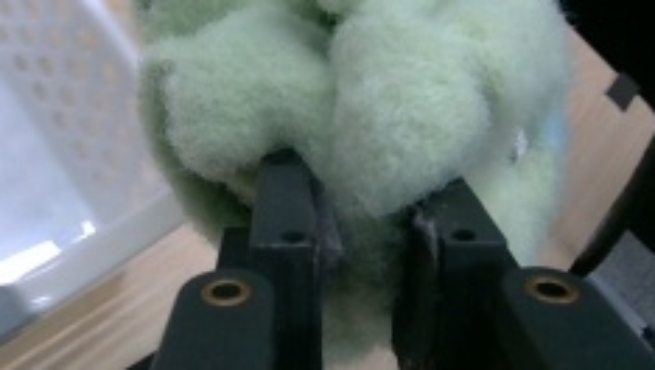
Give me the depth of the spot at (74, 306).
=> It's roughly 218 mm from the lens.
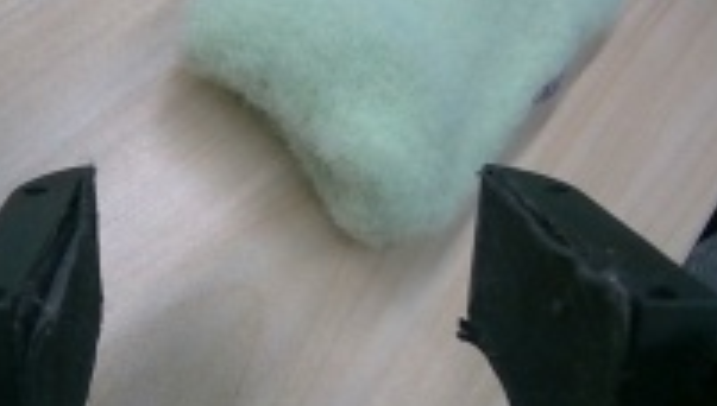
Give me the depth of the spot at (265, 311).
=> It's roughly 143 mm from the lens.
